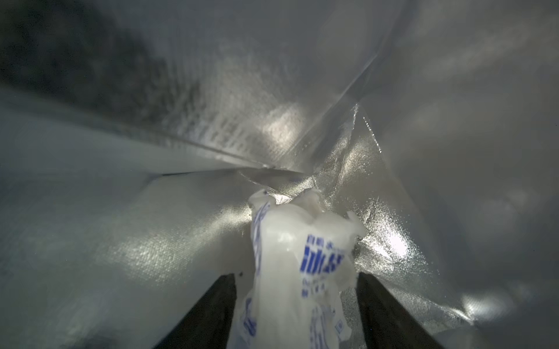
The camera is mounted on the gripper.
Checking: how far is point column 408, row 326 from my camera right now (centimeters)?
6 cm
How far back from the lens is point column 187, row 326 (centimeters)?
6 cm
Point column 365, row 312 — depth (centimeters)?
9 cm
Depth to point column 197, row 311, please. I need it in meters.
0.07 m
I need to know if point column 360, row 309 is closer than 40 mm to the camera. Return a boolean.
false
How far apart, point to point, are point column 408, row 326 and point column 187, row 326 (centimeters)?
7 cm
